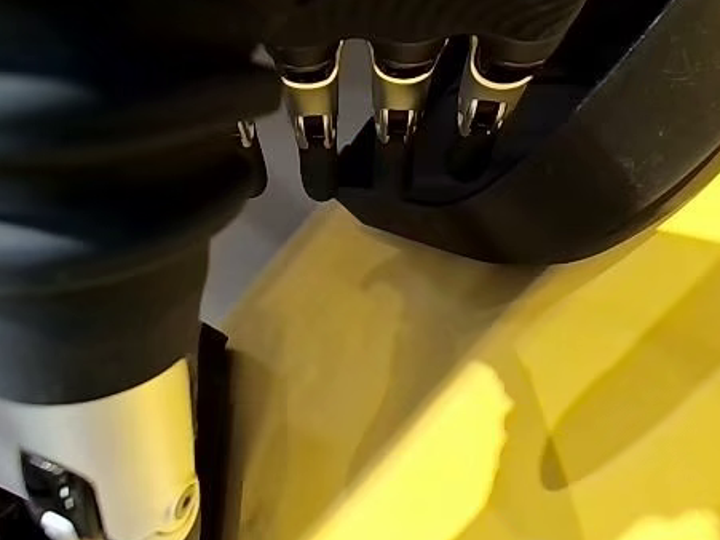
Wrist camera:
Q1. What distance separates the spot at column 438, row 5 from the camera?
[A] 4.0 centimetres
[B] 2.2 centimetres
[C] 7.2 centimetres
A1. C

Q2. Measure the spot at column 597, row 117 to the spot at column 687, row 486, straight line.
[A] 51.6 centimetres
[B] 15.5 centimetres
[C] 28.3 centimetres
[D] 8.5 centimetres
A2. D

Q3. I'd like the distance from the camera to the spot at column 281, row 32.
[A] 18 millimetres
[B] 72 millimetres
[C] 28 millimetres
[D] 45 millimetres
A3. B

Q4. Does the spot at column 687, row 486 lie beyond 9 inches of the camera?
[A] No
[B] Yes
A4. A

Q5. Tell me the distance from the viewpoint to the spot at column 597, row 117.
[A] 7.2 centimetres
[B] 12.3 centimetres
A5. B

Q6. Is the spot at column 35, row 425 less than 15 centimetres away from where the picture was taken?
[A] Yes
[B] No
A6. A

